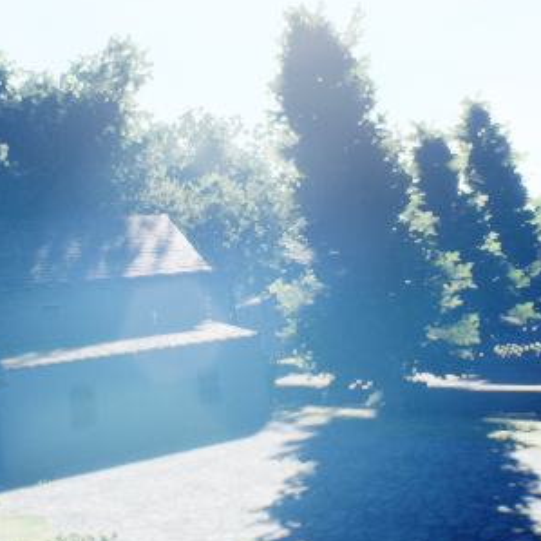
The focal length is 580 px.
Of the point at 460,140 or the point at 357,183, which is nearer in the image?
the point at 357,183

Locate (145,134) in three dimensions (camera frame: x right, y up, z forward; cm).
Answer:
(-890, 961, 3921)

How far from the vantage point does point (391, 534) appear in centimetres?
993

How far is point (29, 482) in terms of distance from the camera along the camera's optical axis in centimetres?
1731

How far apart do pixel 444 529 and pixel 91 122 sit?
125 ft

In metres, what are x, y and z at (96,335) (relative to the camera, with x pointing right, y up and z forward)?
(-7.92, -2.87, 25.60)

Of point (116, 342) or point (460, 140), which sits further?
point (460, 140)

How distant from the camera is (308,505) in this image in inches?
471

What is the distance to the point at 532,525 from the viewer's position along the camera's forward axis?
967 cm

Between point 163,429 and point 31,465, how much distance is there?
487cm

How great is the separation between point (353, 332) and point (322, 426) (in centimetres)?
345

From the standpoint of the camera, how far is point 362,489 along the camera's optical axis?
12.7 m

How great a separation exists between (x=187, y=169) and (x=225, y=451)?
50.6 metres

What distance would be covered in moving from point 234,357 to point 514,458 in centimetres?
1235

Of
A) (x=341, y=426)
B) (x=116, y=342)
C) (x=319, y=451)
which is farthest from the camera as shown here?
(x=116, y=342)

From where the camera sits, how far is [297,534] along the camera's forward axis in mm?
10375

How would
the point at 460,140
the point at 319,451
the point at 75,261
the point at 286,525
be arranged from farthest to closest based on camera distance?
1. the point at 460,140
2. the point at 75,261
3. the point at 319,451
4. the point at 286,525

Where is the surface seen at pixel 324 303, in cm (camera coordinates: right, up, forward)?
(178, -106, 2117)

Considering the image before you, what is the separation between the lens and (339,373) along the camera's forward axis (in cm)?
1978

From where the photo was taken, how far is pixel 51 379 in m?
20.3

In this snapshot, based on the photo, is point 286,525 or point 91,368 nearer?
point 286,525

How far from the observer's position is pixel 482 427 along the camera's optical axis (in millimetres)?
17490

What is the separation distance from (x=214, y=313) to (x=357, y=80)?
1757 inches
